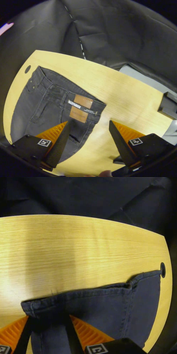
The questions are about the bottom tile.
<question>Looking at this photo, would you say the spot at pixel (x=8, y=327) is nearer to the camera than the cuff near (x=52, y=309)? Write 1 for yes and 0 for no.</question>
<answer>1</answer>
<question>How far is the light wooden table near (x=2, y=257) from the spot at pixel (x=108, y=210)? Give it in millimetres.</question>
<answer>~611 mm</answer>
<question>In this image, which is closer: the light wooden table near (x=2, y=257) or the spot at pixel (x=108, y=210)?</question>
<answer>The light wooden table near (x=2, y=257) is closest.</answer>
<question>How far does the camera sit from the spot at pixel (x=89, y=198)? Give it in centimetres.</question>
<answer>Approximately 50.9 cm.</answer>
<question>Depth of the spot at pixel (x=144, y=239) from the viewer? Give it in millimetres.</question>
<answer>Roughly 297 mm from the viewpoint.</answer>
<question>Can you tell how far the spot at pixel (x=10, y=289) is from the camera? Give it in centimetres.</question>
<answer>Around 11.8 cm.</answer>
